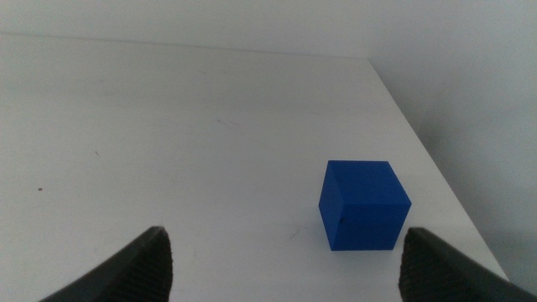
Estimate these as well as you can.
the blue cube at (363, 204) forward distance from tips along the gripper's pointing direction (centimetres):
14.0
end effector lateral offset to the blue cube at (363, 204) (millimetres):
right: 60
